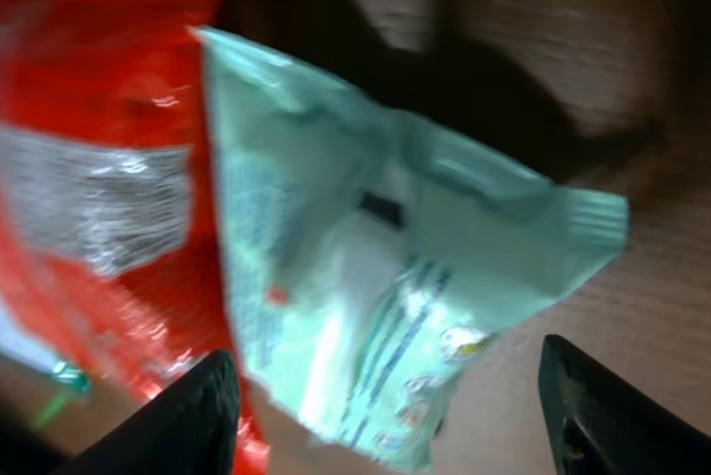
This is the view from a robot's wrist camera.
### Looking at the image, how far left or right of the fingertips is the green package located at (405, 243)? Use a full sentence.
The horizontal offset in the image from the tool tip to the green package located at (405, 243) is 0.2 in right.

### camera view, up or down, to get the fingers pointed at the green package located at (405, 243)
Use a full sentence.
For the fingers to point right at the green package located at (405, 243), the wrist-cam view says move up.

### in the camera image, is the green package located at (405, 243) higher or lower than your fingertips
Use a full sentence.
In the camera image, the green package located at (405, 243) appears higher than the fingertips.

